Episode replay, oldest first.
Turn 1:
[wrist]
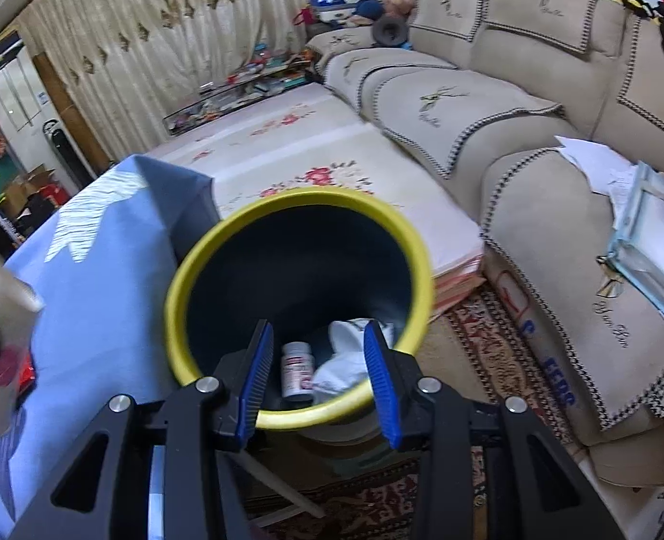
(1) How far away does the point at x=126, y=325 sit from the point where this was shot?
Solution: 7.4 inches
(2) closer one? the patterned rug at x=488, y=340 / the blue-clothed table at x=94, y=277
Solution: The blue-clothed table
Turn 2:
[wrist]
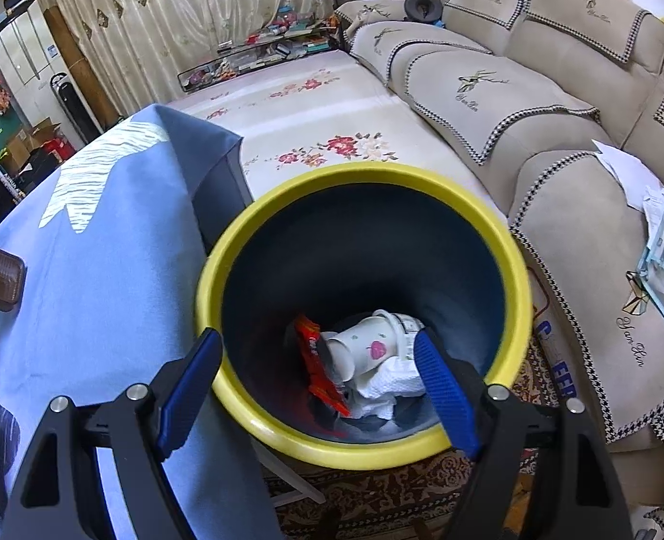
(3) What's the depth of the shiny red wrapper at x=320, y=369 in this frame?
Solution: 12.2 inches
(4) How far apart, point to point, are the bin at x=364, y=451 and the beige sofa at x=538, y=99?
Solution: 38.0 inches
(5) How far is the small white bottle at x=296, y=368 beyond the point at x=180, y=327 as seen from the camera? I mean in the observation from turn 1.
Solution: 6.6 inches
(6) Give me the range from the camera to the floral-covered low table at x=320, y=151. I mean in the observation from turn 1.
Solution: 49.4 inches
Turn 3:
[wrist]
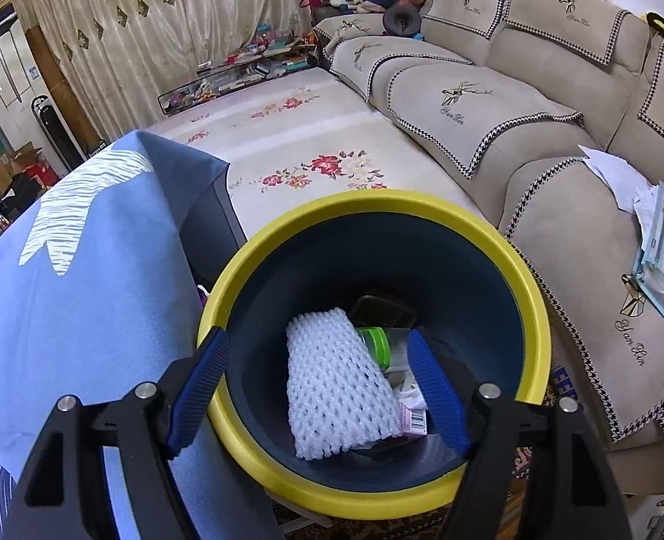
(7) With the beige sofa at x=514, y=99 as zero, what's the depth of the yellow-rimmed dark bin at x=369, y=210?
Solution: -17.7 inches
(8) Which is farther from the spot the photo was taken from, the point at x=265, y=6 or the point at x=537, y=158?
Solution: The point at x=265, y=6
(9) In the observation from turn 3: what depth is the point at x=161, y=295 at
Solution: 6.5 inches
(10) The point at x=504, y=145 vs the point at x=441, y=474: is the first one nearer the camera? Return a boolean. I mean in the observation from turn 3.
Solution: False
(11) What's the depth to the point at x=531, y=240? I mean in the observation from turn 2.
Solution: 23.3 inches
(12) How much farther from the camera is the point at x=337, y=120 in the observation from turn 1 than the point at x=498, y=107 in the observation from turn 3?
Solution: 30.8 inches
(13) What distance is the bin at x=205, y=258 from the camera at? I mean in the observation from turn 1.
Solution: 11.1 inches
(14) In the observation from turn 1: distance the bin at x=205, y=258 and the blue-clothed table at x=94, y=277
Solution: 4.9 inches
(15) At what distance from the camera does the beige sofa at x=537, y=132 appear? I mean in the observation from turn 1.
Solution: 25.1 inches
